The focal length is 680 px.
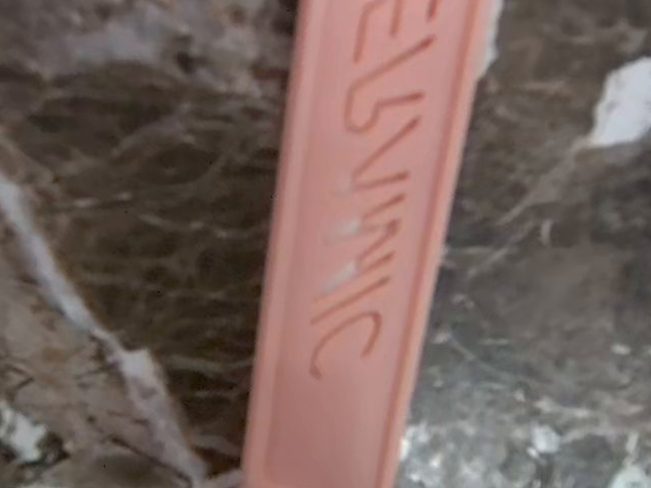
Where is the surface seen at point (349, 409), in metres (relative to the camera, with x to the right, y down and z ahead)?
(0.002, 0.019, 0.082)

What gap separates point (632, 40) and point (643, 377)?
1.59 inches

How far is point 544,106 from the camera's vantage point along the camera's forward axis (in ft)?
0.283

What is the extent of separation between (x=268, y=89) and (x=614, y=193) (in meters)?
0.044

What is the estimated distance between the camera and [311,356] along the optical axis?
0.080 metres

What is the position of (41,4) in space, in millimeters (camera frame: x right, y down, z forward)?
(-31, -23, 73)

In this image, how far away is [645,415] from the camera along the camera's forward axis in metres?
0.098

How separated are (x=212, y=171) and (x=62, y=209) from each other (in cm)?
1.8

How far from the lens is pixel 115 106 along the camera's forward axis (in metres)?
0.076

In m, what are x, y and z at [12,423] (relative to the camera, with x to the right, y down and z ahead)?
(-0.040, 0.022, 0.080)

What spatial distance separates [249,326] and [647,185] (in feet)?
0.168

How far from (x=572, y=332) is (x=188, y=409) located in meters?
0.051

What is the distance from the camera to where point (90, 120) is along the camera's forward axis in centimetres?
7.6

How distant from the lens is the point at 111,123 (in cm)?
7.6

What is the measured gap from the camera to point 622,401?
3.82 inches

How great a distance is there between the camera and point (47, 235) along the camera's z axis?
77 millimetres

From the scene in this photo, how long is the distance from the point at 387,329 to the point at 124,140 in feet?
0.121

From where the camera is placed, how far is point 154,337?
82mm
